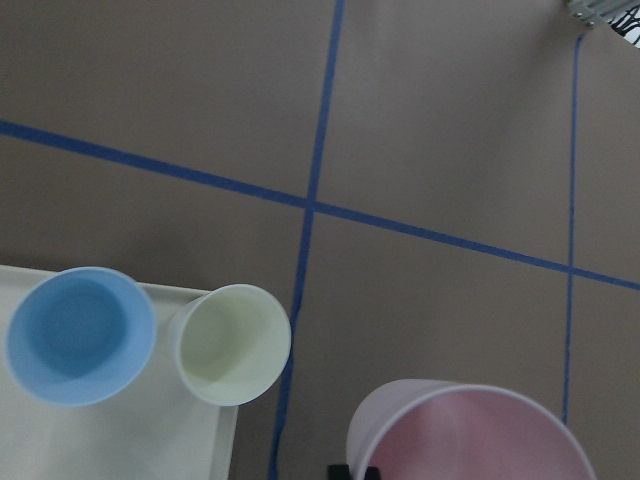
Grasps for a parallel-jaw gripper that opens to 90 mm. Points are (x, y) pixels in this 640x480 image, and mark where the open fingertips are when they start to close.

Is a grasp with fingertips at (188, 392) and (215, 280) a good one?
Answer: Yes

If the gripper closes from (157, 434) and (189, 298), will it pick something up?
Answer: No

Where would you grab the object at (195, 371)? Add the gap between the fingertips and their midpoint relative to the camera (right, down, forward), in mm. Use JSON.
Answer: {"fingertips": [[186, 391], [224, 282]], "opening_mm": 90, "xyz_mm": [-92, 74, 373]}

